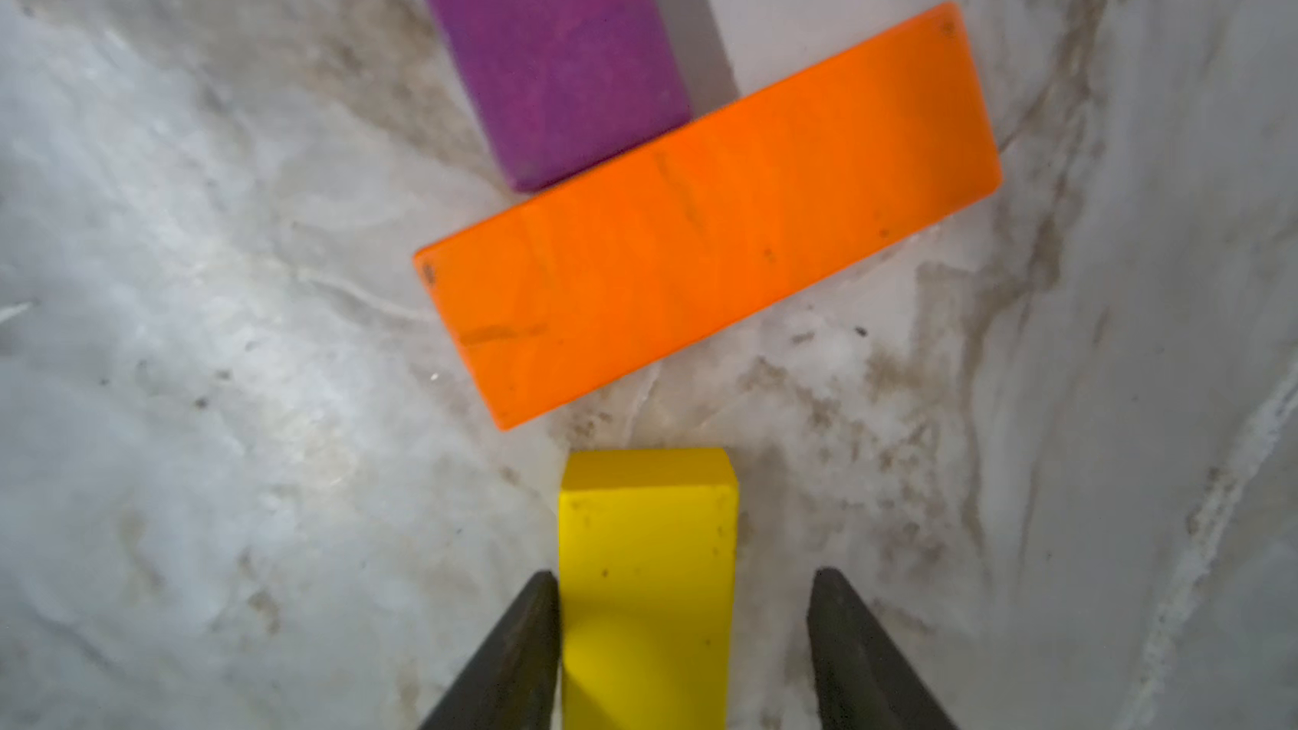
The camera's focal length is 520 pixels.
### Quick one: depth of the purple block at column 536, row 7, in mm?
Roughly 70 millimeters from the viewpoint.

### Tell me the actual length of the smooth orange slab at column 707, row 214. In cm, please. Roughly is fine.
Around 9 centimeters, longest side.

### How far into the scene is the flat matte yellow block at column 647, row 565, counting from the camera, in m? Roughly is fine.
Roughly 0.08 meters from the viewpoint.

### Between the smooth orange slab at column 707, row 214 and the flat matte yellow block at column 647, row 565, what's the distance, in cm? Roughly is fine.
Best guess: 5 centimeters.

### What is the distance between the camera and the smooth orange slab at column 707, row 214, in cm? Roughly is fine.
It's about 8 centimeters away.

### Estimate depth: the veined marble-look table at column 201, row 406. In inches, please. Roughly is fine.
I'd say 3 inches.

